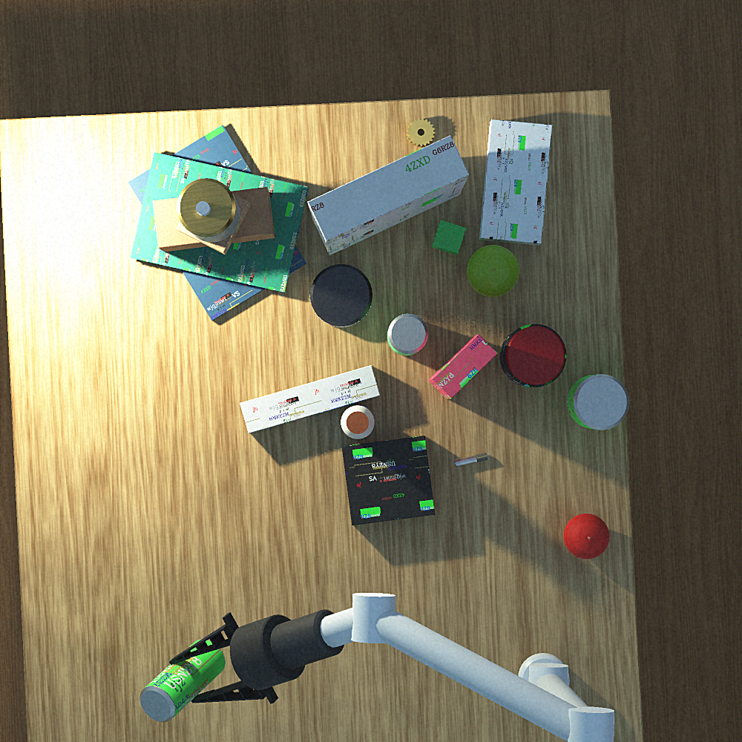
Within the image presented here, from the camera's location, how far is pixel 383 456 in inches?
121.95

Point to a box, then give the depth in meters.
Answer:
(388, 480), 3.097 meters

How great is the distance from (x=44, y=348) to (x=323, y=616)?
59.8cm

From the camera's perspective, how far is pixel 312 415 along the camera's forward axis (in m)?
3.13

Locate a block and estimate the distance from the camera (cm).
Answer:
(449,237), 309.8 cm

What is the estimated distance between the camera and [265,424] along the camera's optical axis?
3095 millimetres

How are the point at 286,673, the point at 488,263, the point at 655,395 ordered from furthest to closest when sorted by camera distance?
the point at 655,395
the point at 488,263
the point at 286,673

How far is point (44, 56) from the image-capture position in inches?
160.08

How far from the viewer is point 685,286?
4.06 metres

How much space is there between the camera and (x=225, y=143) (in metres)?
3.12

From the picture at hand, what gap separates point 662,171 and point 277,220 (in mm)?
1165

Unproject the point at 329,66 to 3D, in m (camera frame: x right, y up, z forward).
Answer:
(-0.073, 0.542, 4.067)

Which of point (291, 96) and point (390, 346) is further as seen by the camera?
point (291, 96)

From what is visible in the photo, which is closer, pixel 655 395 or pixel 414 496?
pixel 414 496

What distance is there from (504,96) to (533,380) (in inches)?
15.99

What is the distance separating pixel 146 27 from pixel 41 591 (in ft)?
4.30

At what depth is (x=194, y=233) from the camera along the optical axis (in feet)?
9.43

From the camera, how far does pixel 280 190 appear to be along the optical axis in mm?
3110

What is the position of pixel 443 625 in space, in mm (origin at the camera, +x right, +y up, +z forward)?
(99, -349, 3129)
